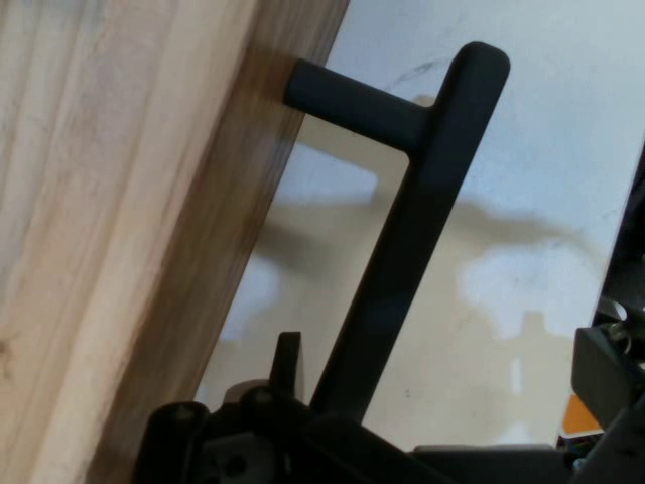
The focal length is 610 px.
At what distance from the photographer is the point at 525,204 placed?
0.23 metres

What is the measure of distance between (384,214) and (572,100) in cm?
8.1

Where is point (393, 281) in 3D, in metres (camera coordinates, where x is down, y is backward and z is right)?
(0.012, -0.177, 0.020)

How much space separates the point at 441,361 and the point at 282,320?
64 mm

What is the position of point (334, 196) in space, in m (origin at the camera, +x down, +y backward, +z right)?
(-0.018, -0.237, 0.004)

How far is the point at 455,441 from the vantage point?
23.9 centimetres

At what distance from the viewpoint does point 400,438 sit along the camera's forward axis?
0.24 metres

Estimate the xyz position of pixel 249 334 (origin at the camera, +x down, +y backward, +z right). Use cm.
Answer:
(3.7, -24.2, -2.9)

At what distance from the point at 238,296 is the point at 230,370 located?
0.097ft

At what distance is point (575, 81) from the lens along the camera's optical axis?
22.8 cm

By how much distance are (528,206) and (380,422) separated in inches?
4.00

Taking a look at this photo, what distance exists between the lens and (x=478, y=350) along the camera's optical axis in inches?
9.29

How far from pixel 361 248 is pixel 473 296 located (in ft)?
0.15

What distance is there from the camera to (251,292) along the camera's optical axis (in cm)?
24.2

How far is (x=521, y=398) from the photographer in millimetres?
236

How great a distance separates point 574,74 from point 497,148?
39 mm

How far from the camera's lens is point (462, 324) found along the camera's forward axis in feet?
0.77

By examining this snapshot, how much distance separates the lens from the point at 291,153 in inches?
9.36
